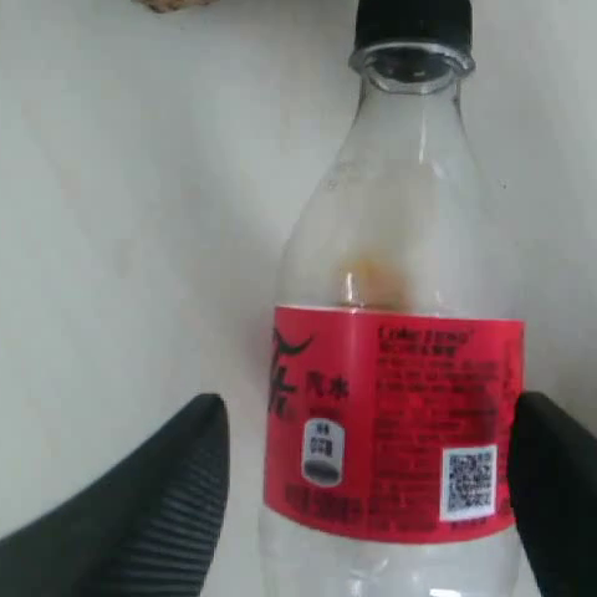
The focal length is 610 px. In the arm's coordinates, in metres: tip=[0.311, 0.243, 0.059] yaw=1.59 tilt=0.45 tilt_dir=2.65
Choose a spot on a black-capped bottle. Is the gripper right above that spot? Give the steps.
Black-capped bottle: pixel (392, 249)
Where the gripper would land: (369, 431)
Error right in the image ≈ 0.008 m
Error up in the image ≈ 0.039 m
Image right, in the arm's axes = (cos(yaw), sin(yaw)) = (cos(1.59), sin(1.59)) = (-0.019, 1.000)
Image up, in the arm's axes = (-sin(yaw), cos(yaw)) = (-1.000, -0.019)
Move = error right · image right + error up · image up = 0.008 · (-0.019, 1.000) + 0.039 · (-1.000, -0.019) = (-0.039, 0.007) m
Target = tip + move = (0.311, 0.243) + (-0.039, 0.007) = (0.272, 0.250) m
Length of the move = √((-0.039)² + 0.007²) = 0.040 m
Lined up (within 0.02 m)? 0.040 ≥ 0.02, so no
